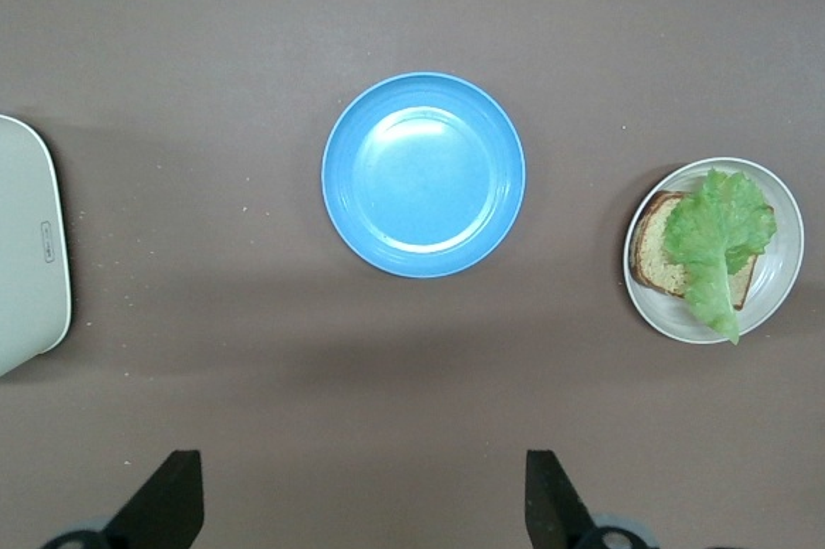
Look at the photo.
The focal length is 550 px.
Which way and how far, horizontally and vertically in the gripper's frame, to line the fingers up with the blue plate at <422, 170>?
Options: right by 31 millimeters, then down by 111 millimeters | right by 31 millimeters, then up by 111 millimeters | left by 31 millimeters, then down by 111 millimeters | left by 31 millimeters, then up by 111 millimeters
right by 31 millimeters, then up by 111 millimeters

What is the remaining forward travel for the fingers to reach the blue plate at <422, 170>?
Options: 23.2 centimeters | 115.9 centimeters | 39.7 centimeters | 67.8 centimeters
39.7 centimeters

